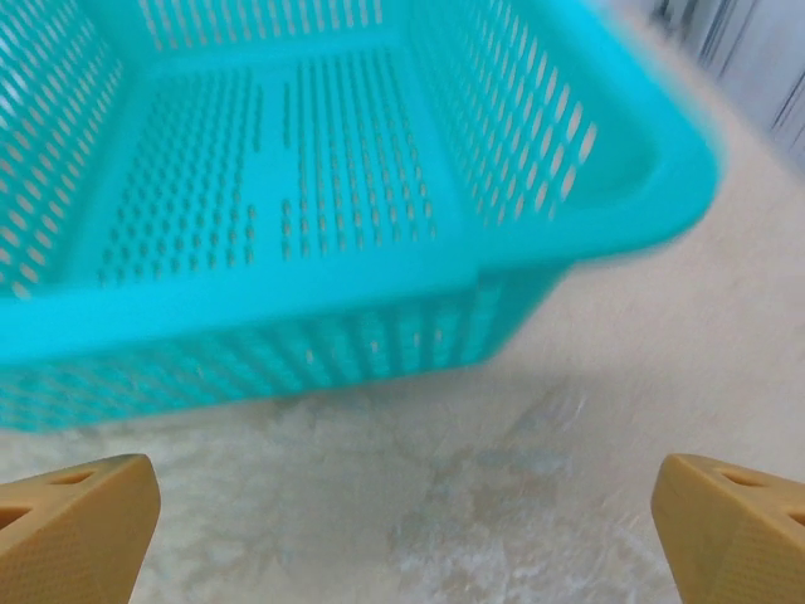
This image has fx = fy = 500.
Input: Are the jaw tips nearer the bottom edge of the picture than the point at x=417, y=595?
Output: No.
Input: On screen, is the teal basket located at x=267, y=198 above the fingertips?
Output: Yes.
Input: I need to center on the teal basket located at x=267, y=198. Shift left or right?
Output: Left.
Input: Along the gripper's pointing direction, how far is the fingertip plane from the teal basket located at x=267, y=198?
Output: 7.5 in.
